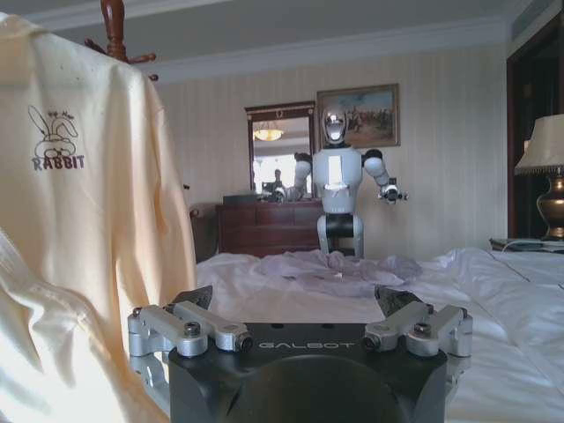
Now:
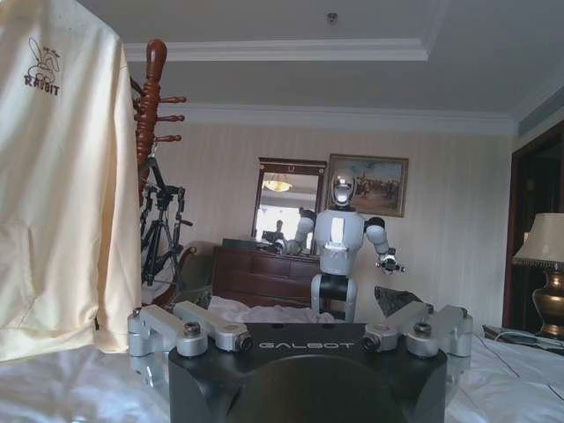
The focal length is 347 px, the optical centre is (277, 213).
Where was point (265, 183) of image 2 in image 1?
[256, 134]
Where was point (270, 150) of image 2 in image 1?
[256, 98]
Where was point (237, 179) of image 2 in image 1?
[226, 134]
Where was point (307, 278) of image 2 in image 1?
[312, 221]
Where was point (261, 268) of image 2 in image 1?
[265, 219]
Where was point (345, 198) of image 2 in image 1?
[338, 135]
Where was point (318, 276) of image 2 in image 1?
[322, 217]
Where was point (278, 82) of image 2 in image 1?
[251, 22]
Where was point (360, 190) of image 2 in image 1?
[353, 125]
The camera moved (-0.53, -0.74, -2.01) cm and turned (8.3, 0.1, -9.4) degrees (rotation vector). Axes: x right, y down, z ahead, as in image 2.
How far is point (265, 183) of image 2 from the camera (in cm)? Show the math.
Same point in image 1: (256, 134)
Lens distortion: small
Without the rotation = (256, 134) rotated by (-8.3, -0.1, 9.4) degrees = (265, 183)
Disparity in x = 265 − 265 = 0 px, too small to triangulate
Depth ≈ 376.8 cm
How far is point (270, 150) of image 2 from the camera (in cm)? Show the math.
Same point in image 1: (256, 98)
Lens distortion: small
Without the rotation = (256, 98) rotated by (-8.3, -0.1, 9.4) degrees = (271, 150)
Disparity in x = 271 − 270 = 1 px, too small to triangulate
Depth ≈ 384.8 cm
